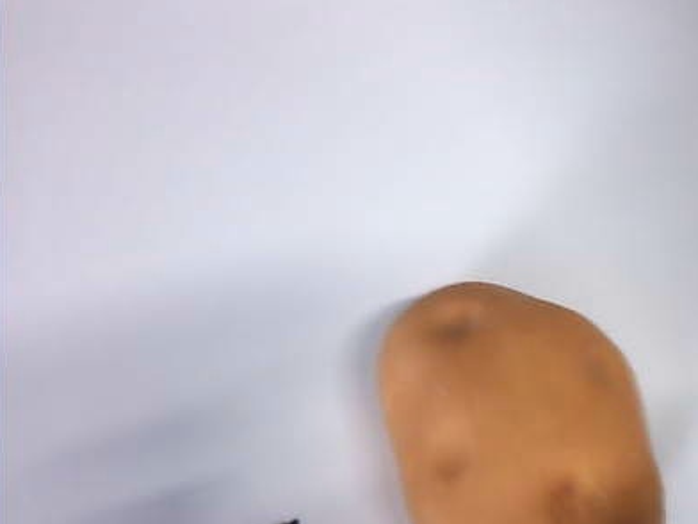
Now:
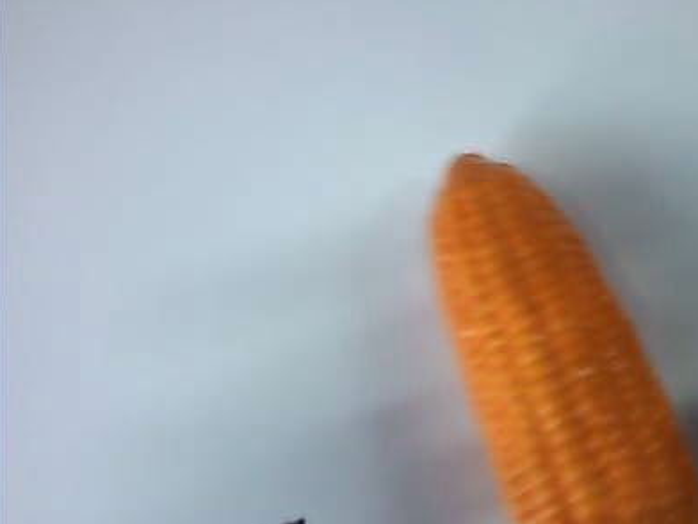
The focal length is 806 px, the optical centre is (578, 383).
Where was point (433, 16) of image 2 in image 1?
[282, 489]
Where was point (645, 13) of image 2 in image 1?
hidden
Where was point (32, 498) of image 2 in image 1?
out of view
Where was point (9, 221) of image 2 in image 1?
out of view
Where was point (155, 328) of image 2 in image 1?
out of view
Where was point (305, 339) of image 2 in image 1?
out of view
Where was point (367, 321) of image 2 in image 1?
out of view
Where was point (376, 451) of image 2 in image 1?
out of view
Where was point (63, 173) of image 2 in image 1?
out of view
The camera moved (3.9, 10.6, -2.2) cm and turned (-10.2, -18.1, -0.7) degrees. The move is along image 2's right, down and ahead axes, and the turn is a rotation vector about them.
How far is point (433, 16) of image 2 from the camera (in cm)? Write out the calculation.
In image 1: (282, 489)
Lens distortion: small
Corrected for the turn = (282, 489) rotated by (10.2, 18.1, 0.7) degrees = (550, 340)
Shift in y = 340 - 16 = 324 px
Pixels from centre = 340 - 383 = -43 px
Depth = (focal length * move down - pixels from centre * move ahead) / shift = (806 * 10.6 - (-43) * (-2.2)) / 324 = (8543.6 - 94.6) / 324 = 8449 / 324 = 26.1 cm
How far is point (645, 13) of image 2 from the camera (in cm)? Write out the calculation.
In image 1: hidden, so can't triangulate
Depth by eye: about 26.3 cm
